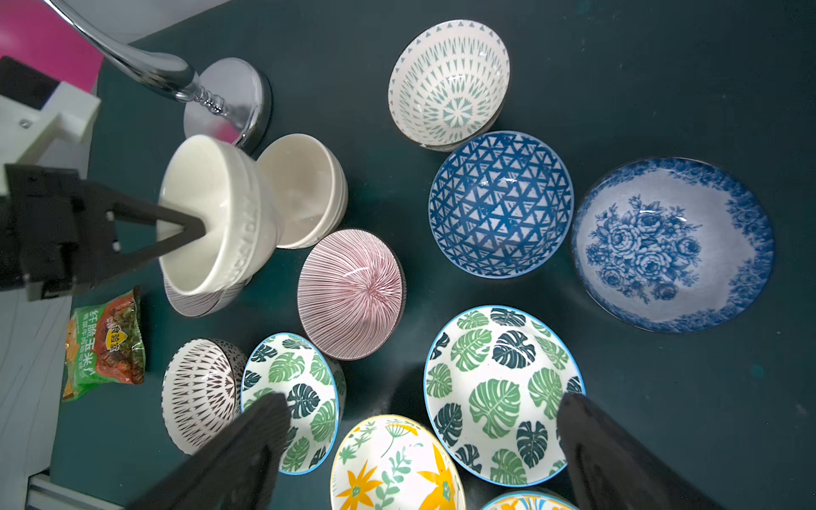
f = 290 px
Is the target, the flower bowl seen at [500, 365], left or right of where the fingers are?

I'm going with right.

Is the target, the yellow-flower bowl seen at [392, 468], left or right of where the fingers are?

I'm going with left.

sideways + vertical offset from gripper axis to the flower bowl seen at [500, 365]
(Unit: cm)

You'd move 7.7 centimeters right and 12.1 centimeters down.

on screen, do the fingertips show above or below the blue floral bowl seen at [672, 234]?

In the shot, the fingertips are below the blue floral bowl seen at [672, 234].

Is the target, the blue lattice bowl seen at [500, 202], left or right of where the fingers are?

I'm going with right.

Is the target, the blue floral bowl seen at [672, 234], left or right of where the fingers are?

I'm going with right.

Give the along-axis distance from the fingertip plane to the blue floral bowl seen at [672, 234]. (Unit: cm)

Close to 16.4 centimeters.

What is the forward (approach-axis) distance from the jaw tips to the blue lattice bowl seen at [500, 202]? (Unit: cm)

20.3 centimeters from the fingertips.

